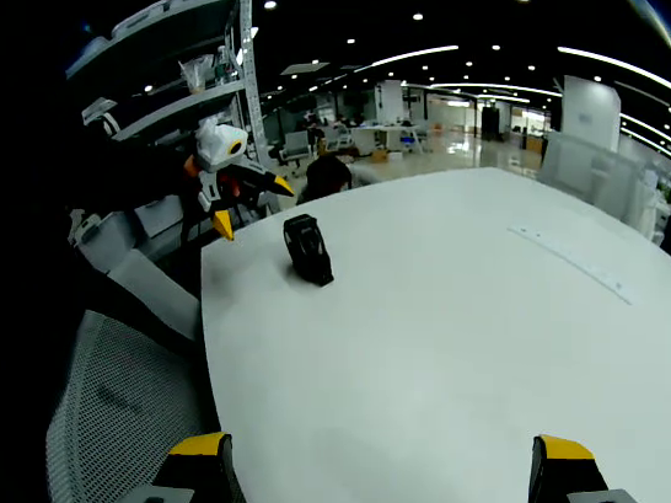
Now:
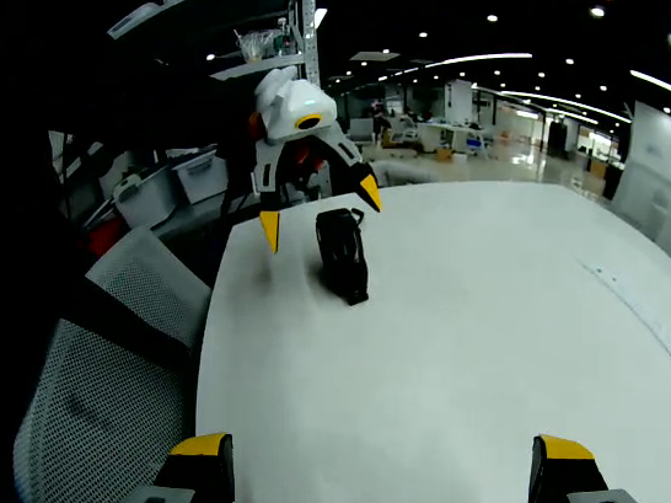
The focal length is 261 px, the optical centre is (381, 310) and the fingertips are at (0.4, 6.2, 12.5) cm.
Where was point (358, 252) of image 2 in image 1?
[320, 245]
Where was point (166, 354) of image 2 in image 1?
[180, 346]
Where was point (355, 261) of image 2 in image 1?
[319, 252]
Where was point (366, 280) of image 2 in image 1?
[330, 265]
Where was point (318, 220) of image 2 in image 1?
[285, 226]
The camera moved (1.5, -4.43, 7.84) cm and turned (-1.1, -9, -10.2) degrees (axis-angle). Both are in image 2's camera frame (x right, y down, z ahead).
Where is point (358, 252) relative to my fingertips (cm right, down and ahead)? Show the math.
Same point in image 1: (320, 245)
Lens distortion: too large to triangulate
Depth: about 27.8 cm
Right of the camera: about -2.6 cm
Down from the camera: about -6.3 cm
Offset = (right, down, depth) - fingertips = (-2.6, -6.3, 27.8) - (0.4, 6.2, 12.5) = (-3.0, -12.5, 15.3) cm
Between the fingers? no
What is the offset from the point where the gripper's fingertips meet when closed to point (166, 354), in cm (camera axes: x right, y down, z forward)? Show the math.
Same point in image 1: (180, 346)
Lens distortion: too large to triangulate
Depth: about 20.5 cm
Right of the camera: about -22.9 cm
Down from the camera: about 4.7 cm
Offset = (right, down, depth) - fingertips = (-22.9, 4.7, 20.5) - (0.4, 6.2, 12.5) = (-23.3, -1.5, 8.0) cm
Between the fingers? no
